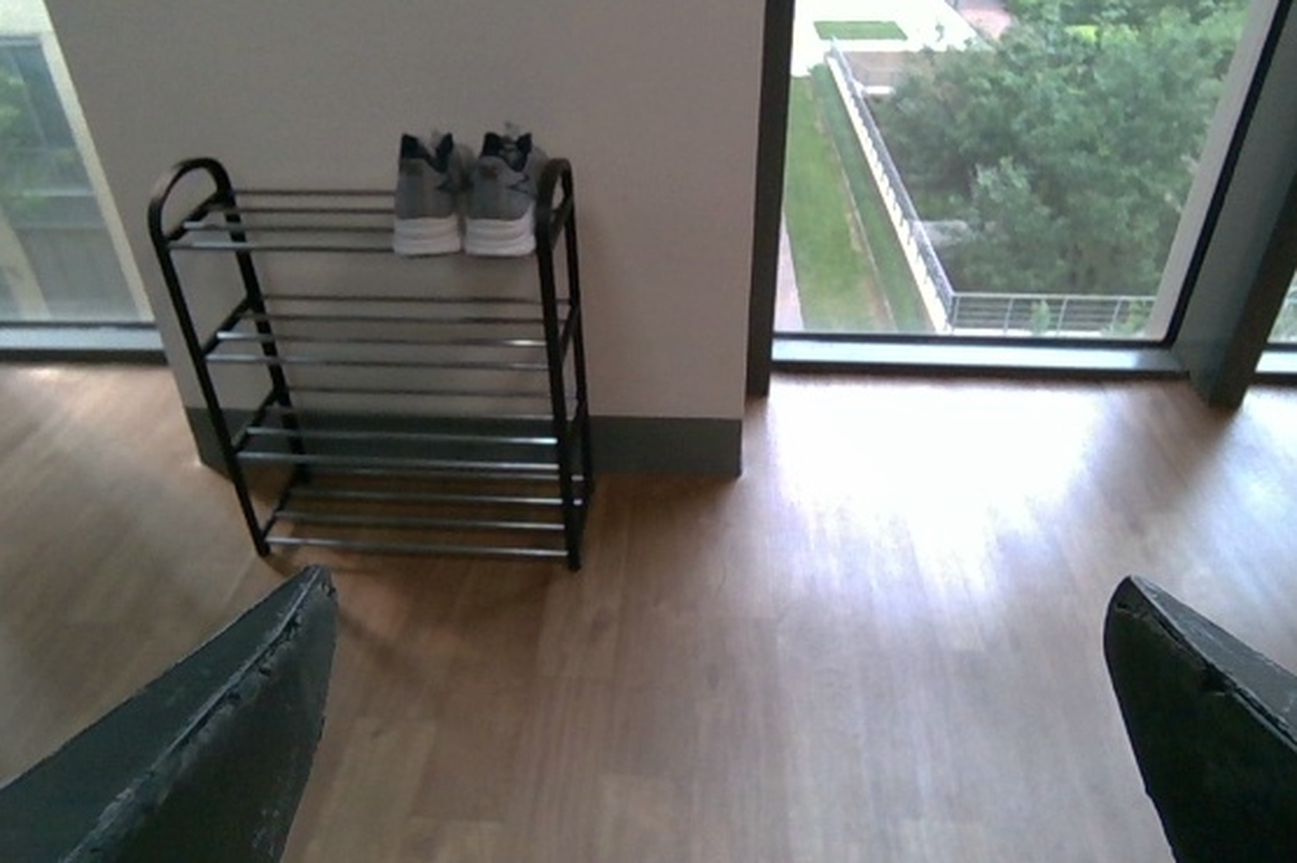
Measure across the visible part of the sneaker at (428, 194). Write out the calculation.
Actual size ≈ 6.9 cm
Opposite edges: (397, 194), (460, 194)
Size in the image = 460 − 397 = 63 px
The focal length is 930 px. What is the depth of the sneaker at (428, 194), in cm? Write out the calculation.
Distance = focal length × actual size ÷ size in the image = 930 × 6.9 ÷ 63 = 101.9 cm
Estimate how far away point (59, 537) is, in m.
1.335
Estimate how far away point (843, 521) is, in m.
1.330
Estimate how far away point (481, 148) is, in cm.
117.2
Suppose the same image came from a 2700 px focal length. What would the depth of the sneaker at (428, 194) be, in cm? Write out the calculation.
Distance = focal length × actual size ÷ size in the image = 2700 × 6.9 ÷ 63 = 295.7 cm
